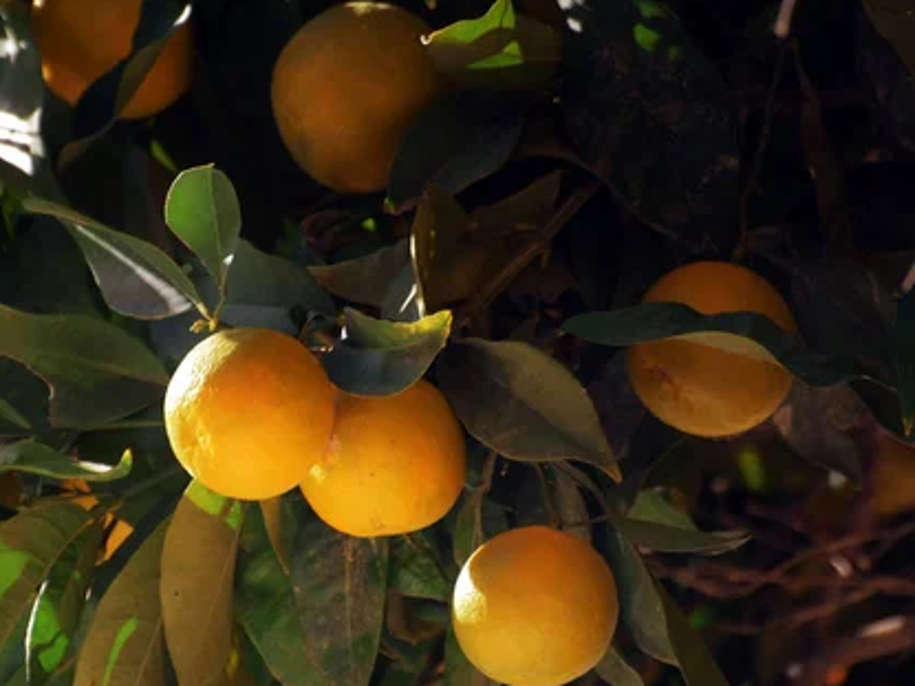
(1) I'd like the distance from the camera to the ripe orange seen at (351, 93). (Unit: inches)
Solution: 37.0 in
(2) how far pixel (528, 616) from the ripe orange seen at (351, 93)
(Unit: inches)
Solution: 8.5 in
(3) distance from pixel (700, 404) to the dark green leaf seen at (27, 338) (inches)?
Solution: 9.8 in
